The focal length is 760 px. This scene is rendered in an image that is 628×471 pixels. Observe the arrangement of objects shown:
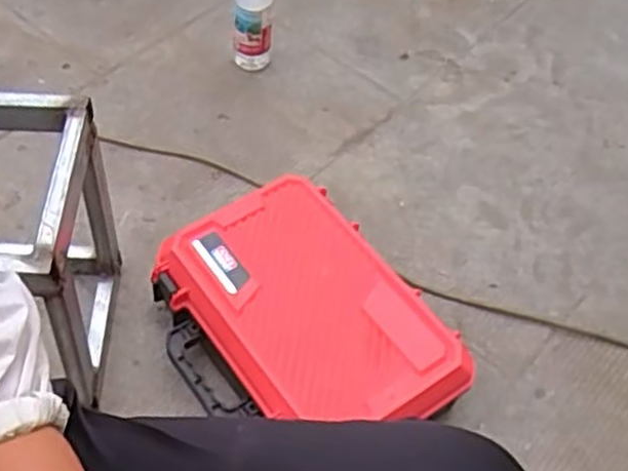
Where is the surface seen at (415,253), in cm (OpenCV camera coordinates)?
(14.7, 2.7, 115.0)

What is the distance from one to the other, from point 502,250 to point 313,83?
0.465m

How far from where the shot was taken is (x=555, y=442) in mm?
984

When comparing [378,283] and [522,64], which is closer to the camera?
[378,283]

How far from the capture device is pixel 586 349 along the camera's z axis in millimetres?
1074

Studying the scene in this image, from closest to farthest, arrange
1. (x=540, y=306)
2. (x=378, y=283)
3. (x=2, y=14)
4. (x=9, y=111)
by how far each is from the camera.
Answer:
(x=9, y=111), (x=378, y=283), (x=540, y=306), (x=2, y=14)

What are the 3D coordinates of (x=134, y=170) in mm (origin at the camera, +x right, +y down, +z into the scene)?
(-289, -104, 1202)

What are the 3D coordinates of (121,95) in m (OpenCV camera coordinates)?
(-0.335, -0.243, 1.295)

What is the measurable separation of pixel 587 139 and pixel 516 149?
0.135 metres

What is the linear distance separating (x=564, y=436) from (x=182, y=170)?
671mm

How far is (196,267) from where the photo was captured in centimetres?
95.9

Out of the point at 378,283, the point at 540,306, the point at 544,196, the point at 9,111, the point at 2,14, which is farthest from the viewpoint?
the point at 2,14

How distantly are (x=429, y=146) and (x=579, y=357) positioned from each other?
0.430 metres

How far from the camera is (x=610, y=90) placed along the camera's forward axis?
143.6 centimetres

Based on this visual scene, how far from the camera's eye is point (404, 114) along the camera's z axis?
1.354 m

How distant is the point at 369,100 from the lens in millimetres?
1366

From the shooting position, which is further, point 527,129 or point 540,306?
point 527,129

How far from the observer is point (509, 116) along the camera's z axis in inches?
53.86

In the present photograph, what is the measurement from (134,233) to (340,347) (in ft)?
1.269

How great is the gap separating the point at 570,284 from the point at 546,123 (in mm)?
339

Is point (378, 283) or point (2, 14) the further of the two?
point (2, 14)

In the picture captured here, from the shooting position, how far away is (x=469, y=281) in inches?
44.43

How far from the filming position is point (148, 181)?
1193mm
